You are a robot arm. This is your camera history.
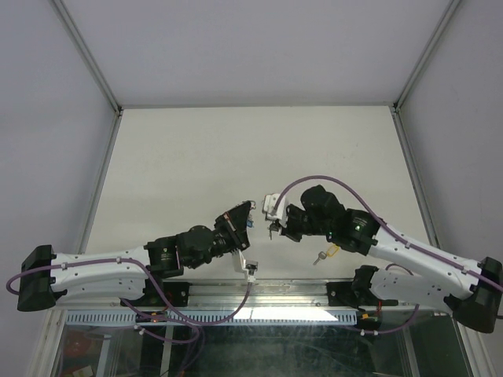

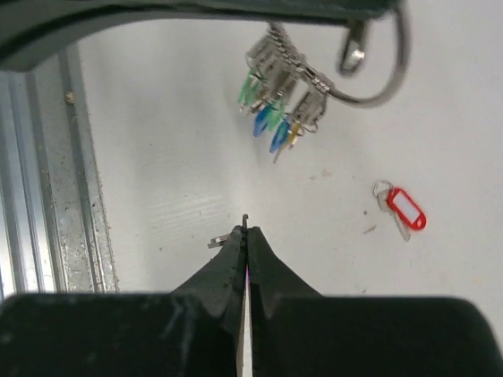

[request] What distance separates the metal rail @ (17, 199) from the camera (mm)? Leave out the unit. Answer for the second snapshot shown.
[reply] 293
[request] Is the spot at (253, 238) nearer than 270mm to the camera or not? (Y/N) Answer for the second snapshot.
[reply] Y.
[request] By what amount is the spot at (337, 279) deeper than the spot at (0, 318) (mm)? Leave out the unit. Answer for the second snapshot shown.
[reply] 285
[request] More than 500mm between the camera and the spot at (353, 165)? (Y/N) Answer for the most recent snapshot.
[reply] N.
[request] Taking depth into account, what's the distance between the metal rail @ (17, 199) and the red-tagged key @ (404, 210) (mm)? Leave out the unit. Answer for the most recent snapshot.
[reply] 348
